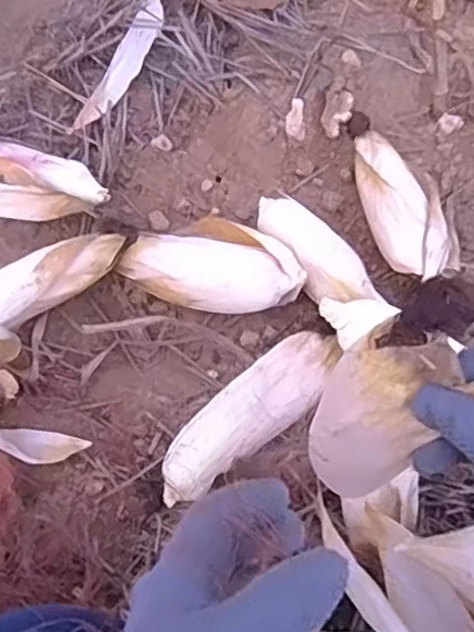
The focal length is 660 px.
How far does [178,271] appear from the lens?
68.9 cm

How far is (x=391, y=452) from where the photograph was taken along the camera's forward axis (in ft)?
1.295

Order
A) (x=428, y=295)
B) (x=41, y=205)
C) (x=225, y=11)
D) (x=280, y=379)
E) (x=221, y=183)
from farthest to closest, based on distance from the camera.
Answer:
1. (x=225, y=11)
2. (x=221, y=183)
3. (x=41, y=205)
4. (x=280, y=379)
5. (x=428, y=295)

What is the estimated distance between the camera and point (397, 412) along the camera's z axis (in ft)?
1.206

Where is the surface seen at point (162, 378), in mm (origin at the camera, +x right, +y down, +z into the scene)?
(-83, 70, 730)

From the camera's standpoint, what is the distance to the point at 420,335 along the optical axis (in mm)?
333

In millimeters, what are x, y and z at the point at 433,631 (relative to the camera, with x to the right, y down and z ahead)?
(159, 258, 564)

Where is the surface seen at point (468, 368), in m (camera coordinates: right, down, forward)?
(0.120, 0.027, 0.354)

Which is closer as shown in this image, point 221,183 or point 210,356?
point 210,356

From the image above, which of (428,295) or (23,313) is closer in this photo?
(428,295)

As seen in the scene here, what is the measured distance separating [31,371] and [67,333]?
63 millimetres

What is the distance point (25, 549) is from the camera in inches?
23.96

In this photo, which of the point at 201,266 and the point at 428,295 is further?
the point at 201,266

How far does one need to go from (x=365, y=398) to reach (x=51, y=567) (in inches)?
15.24

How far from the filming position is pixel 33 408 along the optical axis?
70.5 centimetres

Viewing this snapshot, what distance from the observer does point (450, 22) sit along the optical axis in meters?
0.869

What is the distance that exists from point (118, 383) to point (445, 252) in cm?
38.0

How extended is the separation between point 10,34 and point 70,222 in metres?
0.294

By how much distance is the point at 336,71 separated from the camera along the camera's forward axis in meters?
0.843

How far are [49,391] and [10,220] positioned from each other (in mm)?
212

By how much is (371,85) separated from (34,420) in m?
0.593

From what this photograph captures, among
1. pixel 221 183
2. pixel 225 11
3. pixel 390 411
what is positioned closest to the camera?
pixel 390 411

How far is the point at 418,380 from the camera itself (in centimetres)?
35.2
